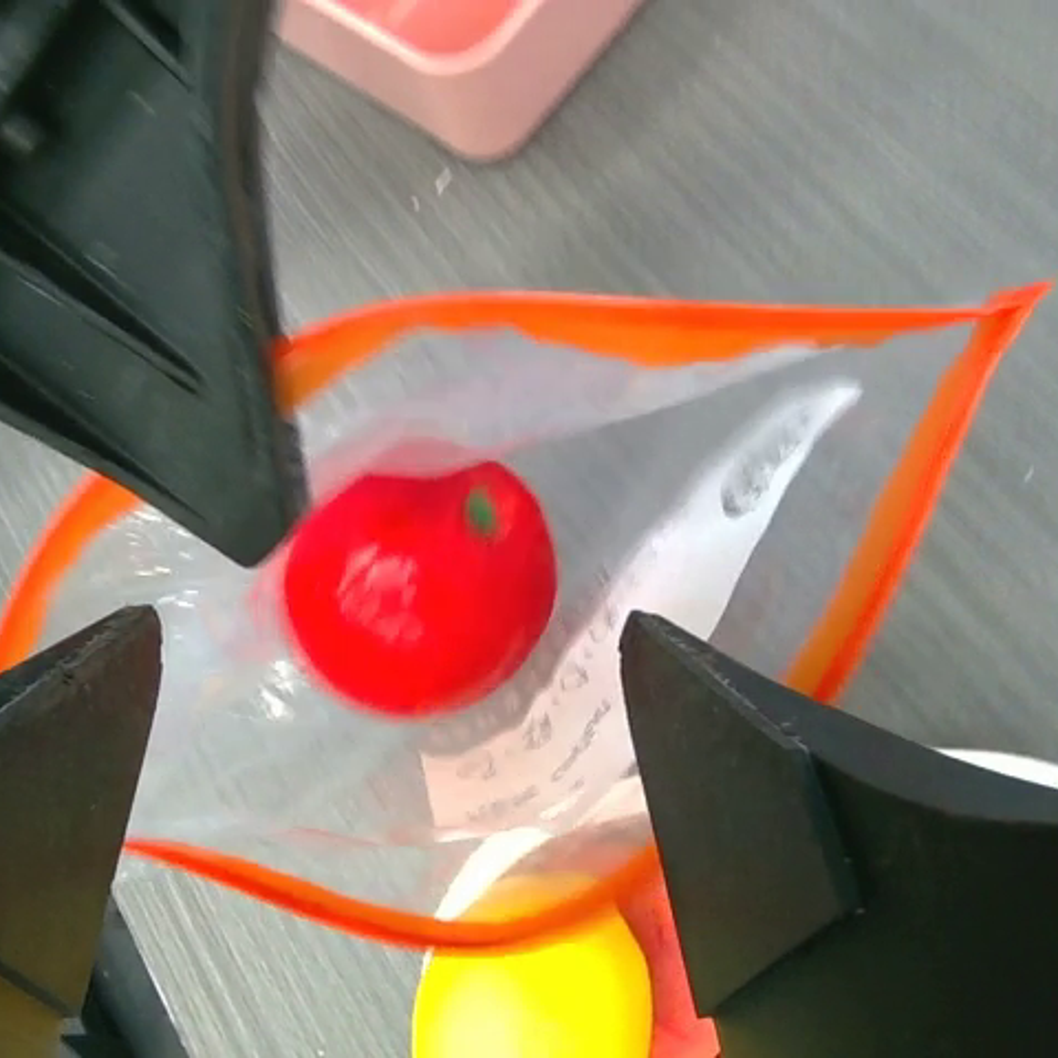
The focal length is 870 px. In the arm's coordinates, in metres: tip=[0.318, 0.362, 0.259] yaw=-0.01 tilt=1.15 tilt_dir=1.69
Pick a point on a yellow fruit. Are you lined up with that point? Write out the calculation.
Yellow fruit: pixel (543, 997)
Spot straight below the gripper: (474, 673)
Gap right in the image ~ 0.012 m
Gap up in the image ~ -0.084 m
Image right, in the arm's axes = (cos(yaw), sin(yaw)) = (cos(-0.01), sin(-0.01)) = (1.000, -0.010)
Image up, in the arm's axes = (-sin(yaw), cos(yaw)) = (0.010, 1.000)
Move = gap right * image right + gap up * image up = 0.012 * (1.000, -0.010) + (-0.084) * (0.010, 1.000) = (0.011, -0.084) m
New position = tip + move = (0.318, 0.362) + (0.011, -0.084) = (0.329, 0.278) m
Length of the move = sqrt(0.011**2 + (-0.084)**2) = 0.085 m
Lined up (within 0.02 m)? 0.085 >= 0.02, so no
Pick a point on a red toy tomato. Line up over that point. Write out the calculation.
Red toy tomato: pixel (417, 585)
Spot straight below the gripper: (474, 673)
Gap right in the image ~ -0.011 m
Gap up in the image ~ 0.022 m
Image right, in the arm's axes = (cos(yaw), sin(yaw)) = (cos(-0.01), sin(-0.01)) = (1.000, -0.010)
Image up, in the arm's axes = (-sin(yaw), cos(yaw)) = (0.010, 1.000)
Move = gap right * image right + gap up * image up = -0.011 * (1.000, -0.010) + 0.022 * (0.010, 1.000) = (-0.011, 0.022) m
New position = tip + move = (0.318, 0.362) + (-0.011, 0.022) = (0.307, 0.384) m
Length of the move = sqrt((-0.011)**2 + 0.022**2) = 0.025 m
Lined up to begin with (within 0.02 m)? 0.025 >= 0.02, so no
